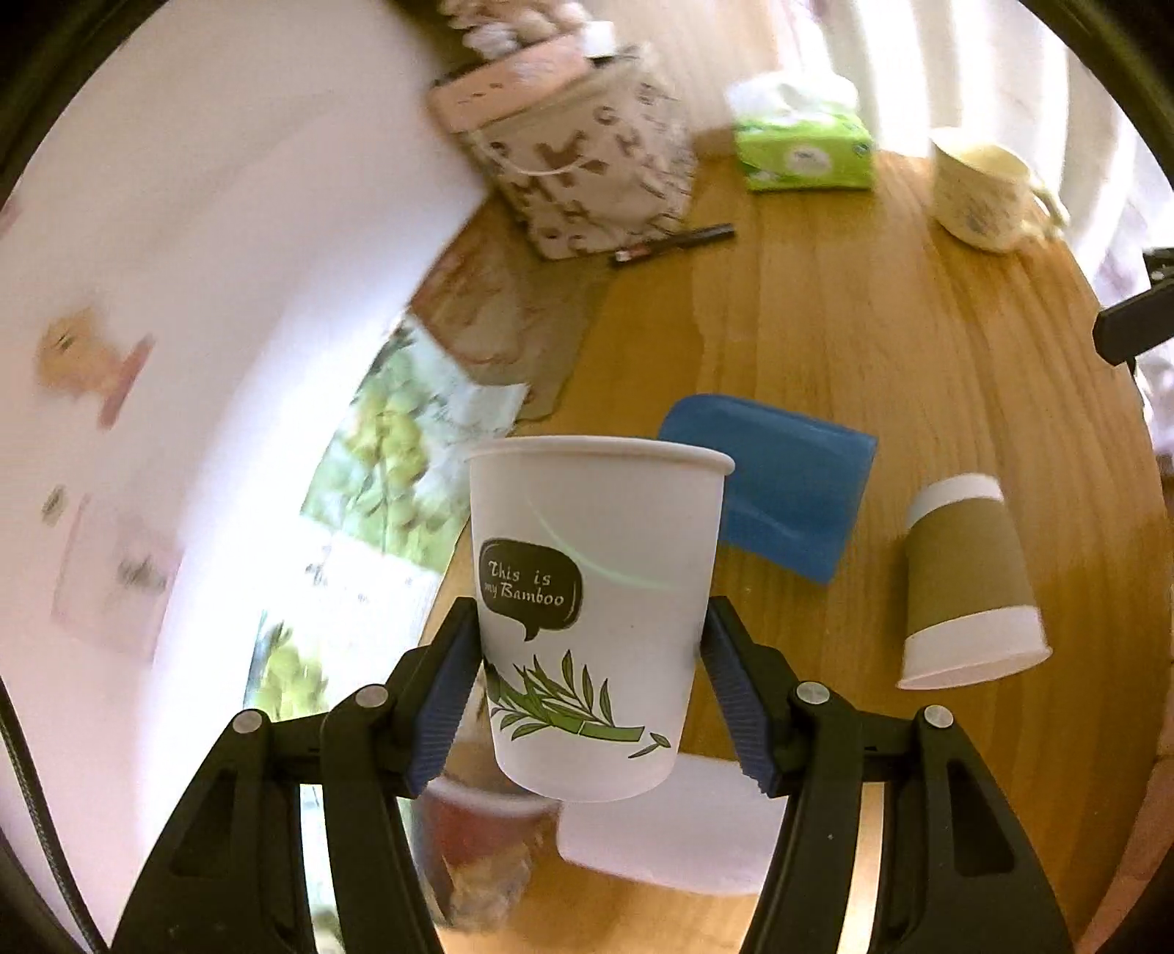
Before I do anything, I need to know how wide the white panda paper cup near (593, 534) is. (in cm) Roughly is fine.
About 5 cm
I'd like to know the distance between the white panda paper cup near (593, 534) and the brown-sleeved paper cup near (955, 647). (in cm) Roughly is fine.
About 15 cm
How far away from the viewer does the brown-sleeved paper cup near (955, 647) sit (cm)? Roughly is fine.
About 12 cm
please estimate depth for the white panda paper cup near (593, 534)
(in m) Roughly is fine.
About 0.09 m
